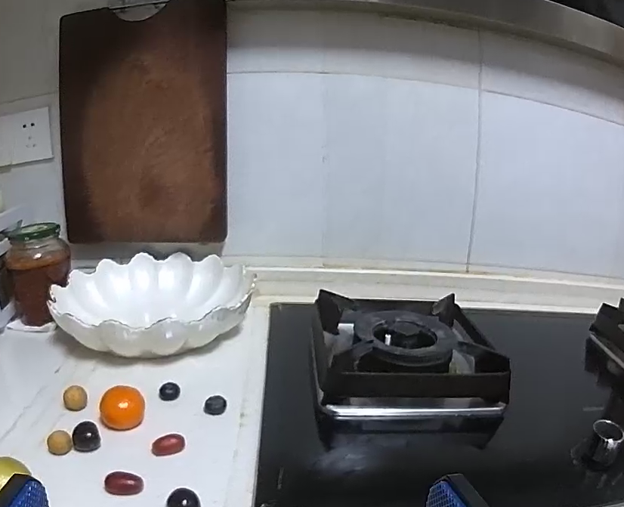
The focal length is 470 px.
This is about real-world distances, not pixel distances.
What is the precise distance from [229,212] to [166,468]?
1.520 ft

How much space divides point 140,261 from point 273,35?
0.420 meters

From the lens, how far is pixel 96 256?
0.745 metres

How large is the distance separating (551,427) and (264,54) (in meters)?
0.632

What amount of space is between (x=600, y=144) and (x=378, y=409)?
67.6 centimetres

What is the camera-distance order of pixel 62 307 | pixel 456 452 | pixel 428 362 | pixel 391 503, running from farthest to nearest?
pixel 62 307, pixel 428 362, pixel 456 452, pixel 391 503

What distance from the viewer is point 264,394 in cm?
47.9

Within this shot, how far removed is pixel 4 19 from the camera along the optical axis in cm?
61.3

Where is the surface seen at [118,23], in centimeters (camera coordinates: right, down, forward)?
(-27.8, -37.3, 62.1)

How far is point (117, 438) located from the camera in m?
0.384

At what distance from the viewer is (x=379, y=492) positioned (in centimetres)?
33.4

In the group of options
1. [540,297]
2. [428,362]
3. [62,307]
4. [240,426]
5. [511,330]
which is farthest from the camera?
[540,297]

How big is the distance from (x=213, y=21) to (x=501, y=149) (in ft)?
1.633

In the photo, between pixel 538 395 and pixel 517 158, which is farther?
pixel 517 158

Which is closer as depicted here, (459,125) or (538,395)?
(538,395)

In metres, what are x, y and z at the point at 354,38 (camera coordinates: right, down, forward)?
(0.077, -0.340, 0.677)

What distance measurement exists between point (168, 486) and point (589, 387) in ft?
1.677

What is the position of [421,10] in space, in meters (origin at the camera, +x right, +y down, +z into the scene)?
(0.177, -0.374, 0.633)

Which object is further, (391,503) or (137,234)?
(137,234)

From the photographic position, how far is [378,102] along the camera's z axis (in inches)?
27.85

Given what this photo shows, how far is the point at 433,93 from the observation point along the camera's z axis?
2.318 feet

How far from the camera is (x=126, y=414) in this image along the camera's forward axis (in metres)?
0.390

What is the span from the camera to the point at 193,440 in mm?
394
